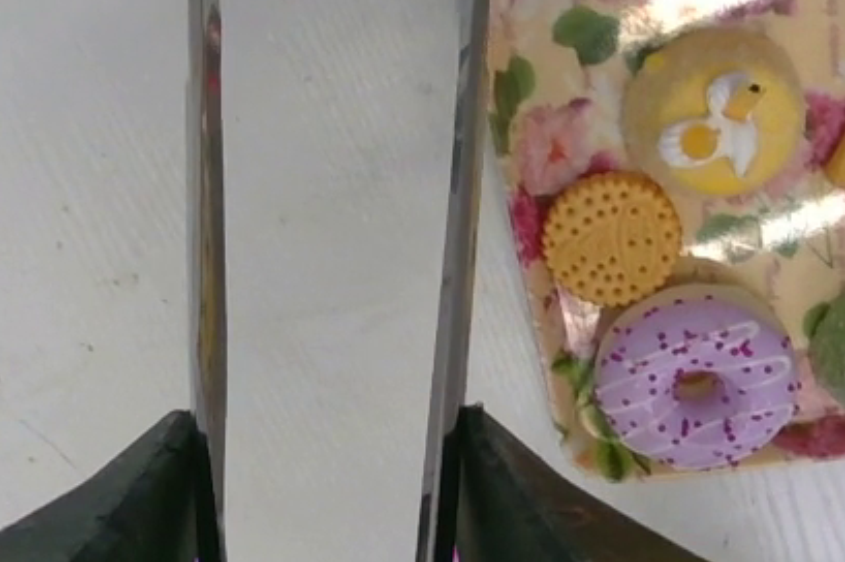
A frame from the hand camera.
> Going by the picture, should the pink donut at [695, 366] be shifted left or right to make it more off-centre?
right
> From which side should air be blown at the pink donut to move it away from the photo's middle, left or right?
left
